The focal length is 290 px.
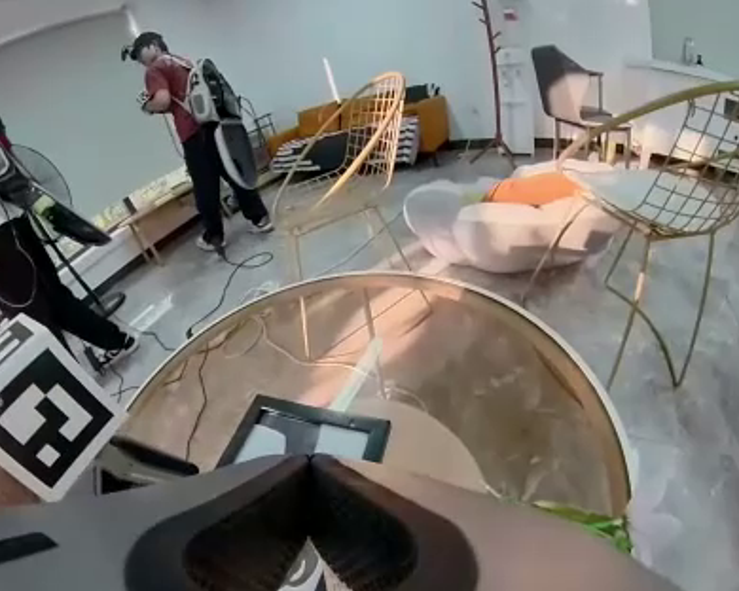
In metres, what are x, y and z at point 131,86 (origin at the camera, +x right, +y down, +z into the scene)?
(-2.264, -2.228, 1.906)

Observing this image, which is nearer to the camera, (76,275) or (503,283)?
(503,283)

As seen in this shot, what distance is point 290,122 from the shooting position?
314.6 centimetres

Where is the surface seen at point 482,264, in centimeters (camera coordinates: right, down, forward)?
(39.4, -10.9, 100.0)

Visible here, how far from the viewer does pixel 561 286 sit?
99.2 centimetres

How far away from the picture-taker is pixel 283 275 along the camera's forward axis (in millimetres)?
1451

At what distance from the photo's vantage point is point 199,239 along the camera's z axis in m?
2.060

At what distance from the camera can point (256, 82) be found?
2869mm

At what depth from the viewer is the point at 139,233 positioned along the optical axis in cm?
209.4

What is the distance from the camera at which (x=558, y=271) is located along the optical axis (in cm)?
105.3

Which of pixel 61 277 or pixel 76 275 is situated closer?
pixel 76 275

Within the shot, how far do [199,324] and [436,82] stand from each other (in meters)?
2.814

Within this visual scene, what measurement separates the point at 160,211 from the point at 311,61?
224.4 cm

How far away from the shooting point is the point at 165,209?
2018mm

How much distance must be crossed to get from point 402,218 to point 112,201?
2734 mm

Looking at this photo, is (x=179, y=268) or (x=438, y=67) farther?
(x=438, y=67)

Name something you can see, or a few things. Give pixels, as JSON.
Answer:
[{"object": "table", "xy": [495, 393]}]

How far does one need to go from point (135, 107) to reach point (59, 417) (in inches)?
138.99
